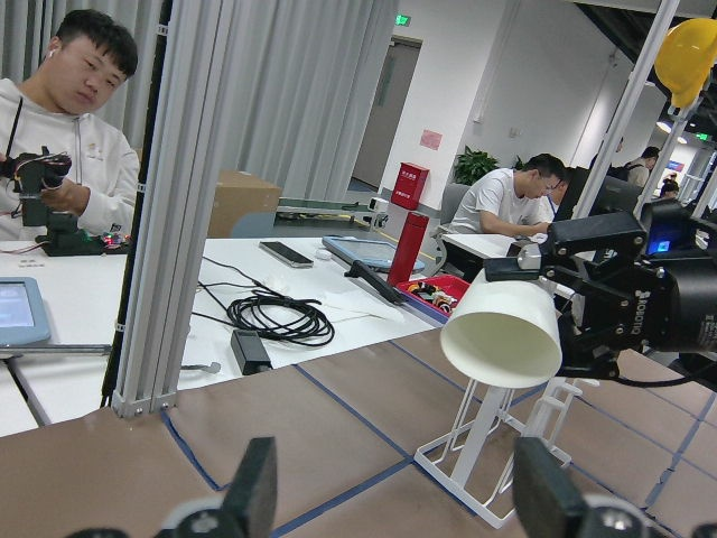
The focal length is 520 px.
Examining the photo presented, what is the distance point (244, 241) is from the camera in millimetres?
1496

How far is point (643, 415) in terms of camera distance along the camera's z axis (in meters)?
1.007

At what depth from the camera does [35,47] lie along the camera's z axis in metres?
2.845

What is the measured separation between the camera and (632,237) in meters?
0.363

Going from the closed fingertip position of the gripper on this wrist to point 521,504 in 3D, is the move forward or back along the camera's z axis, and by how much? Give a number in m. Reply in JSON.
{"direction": "back", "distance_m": 0.018}

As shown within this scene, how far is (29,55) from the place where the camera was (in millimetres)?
2842

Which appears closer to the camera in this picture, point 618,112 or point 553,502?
point 553,502

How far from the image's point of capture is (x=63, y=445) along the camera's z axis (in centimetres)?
52.6

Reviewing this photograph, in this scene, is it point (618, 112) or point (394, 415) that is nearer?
point (394, 415)

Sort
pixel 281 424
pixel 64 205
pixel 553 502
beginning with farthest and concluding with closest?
pixel 64 205 > pixel 281 424 > pixel 553 502

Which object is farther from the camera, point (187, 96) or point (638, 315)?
point (187, 96)

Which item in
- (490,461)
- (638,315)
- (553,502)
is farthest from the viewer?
(490,461)

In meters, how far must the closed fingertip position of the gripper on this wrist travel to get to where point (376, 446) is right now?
0.546

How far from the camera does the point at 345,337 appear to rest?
111.4 cm

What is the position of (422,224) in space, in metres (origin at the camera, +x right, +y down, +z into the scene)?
(0.173, -0.131, 1.460)

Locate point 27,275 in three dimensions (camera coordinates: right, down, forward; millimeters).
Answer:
(-624, 7, 970)

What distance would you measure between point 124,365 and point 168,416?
8.5 centimetres

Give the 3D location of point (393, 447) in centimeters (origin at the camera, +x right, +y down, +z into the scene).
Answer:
(4.3, 23.3, 68.6)

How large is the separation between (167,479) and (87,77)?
1.173 m

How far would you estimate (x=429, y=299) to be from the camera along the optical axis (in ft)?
4.575

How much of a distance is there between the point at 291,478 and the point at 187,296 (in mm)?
233

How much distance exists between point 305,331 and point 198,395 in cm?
41.0

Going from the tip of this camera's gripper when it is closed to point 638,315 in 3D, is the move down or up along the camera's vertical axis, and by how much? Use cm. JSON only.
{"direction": "up", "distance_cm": 2.3}

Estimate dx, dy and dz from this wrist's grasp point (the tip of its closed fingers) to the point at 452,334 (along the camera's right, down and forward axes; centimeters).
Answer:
(6.2, -0.6, 26.3)

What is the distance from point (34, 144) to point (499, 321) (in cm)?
137.6

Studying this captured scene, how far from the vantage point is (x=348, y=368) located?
845mm

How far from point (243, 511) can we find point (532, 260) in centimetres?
33.2
